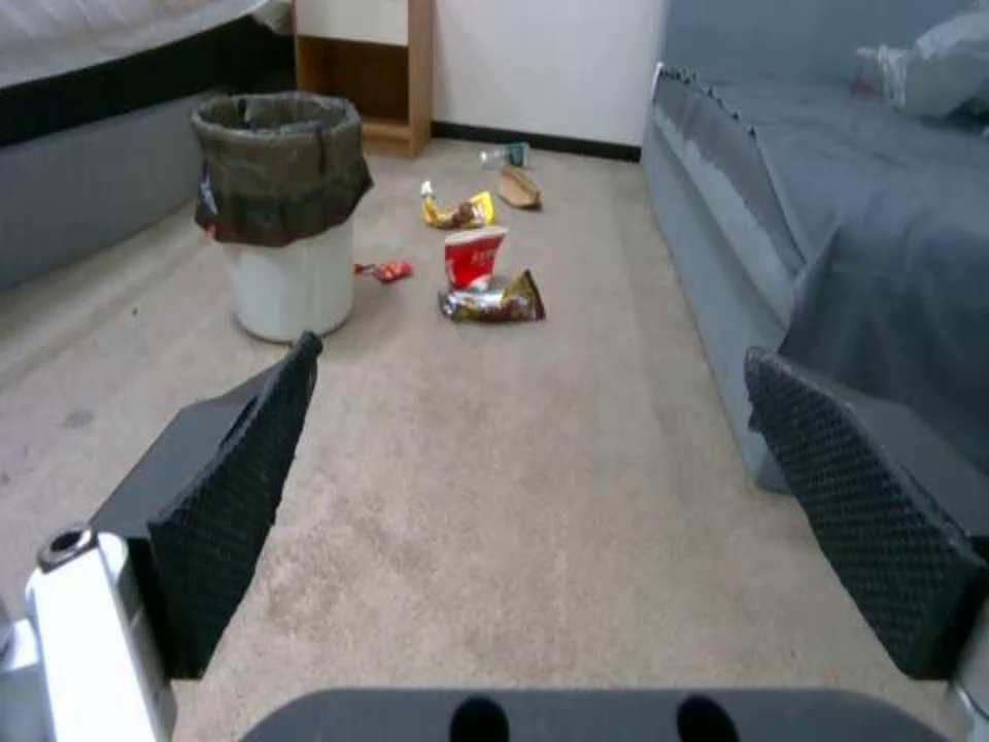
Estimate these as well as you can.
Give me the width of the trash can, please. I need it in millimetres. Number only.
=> 245
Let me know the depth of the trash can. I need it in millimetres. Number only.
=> 723
